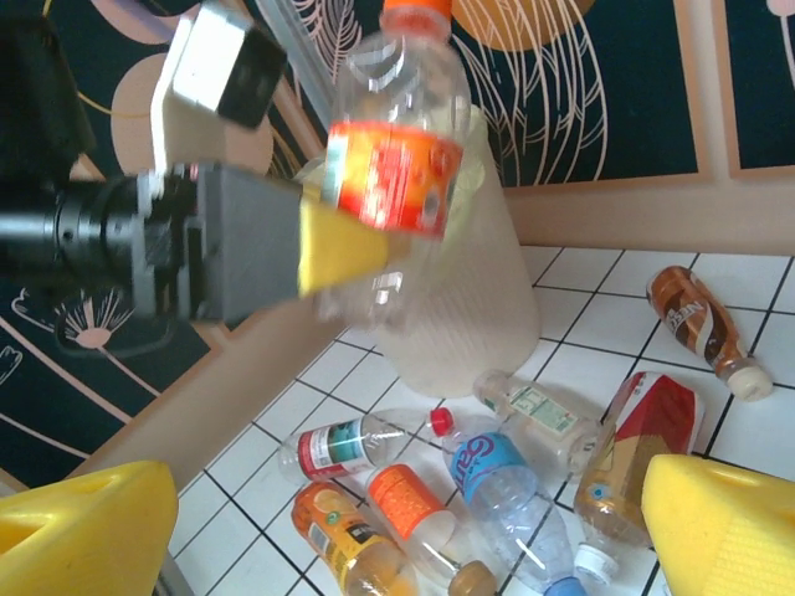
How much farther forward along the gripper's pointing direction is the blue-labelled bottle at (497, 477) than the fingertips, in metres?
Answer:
0.257 m
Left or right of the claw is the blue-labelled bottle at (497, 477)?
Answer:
right
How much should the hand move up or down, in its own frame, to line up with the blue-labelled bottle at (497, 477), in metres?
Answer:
down by 0.265 m
